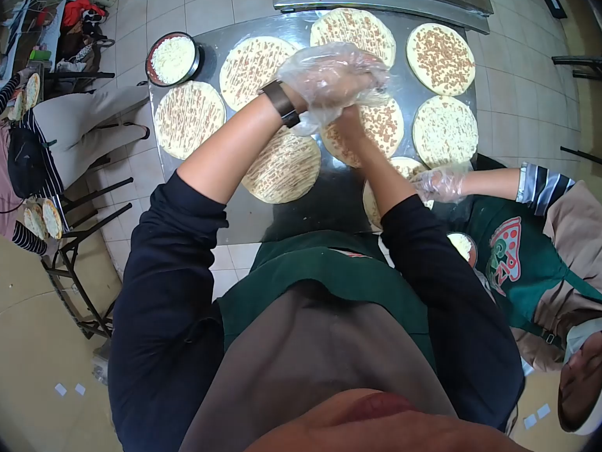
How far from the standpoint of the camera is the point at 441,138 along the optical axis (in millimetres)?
490

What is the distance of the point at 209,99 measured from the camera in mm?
484

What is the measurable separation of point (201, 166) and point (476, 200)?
0.711m

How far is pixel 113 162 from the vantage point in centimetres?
129.7

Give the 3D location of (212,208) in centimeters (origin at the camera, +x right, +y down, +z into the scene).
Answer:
(-10.6, -2.1, 27.3)

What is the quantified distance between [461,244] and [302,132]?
48.6cm

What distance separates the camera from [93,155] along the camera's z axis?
673 millimetres

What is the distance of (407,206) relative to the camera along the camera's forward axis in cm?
38.1

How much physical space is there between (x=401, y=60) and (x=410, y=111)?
13.4cm

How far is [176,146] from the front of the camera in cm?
52.6

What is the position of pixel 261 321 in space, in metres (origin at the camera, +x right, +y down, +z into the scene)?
(-0.029, 0.070, 0.164)

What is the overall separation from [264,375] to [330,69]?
0.889 ft

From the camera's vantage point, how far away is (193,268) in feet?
0.763

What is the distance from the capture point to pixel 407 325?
19.4 centimetres

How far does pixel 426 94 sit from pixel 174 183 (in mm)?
589

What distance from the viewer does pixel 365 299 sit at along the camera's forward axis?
0.194 meters

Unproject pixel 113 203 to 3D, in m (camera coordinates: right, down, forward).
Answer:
(-1.447, -0.164, 1.422)

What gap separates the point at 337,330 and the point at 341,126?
337 mm
